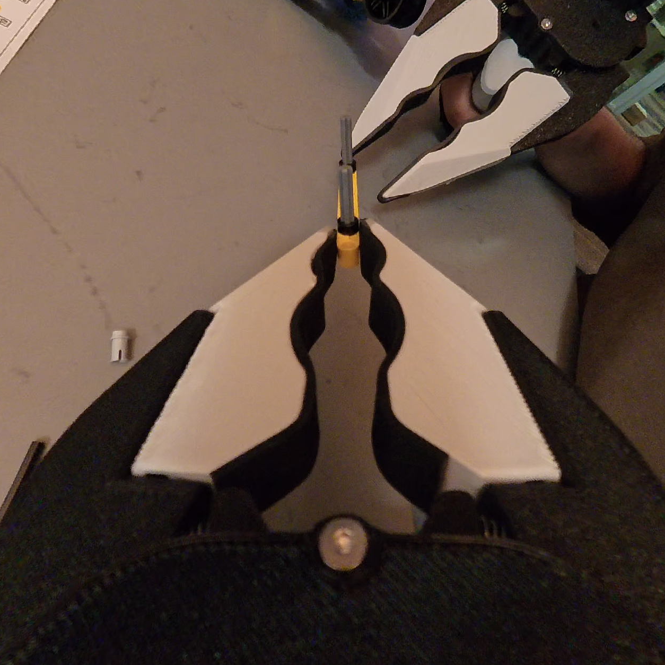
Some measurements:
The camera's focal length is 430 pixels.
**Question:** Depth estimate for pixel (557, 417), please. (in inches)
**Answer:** approx. 2.9 in

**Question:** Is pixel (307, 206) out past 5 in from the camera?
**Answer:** yes

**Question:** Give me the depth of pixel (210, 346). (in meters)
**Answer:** approx. 0.088 m

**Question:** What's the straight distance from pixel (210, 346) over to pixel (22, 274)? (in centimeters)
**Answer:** approx. 9.2 cm

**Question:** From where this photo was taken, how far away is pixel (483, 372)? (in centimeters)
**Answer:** approx. 8.2 cm

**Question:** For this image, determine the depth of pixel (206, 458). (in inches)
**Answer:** approx. 2.8 in

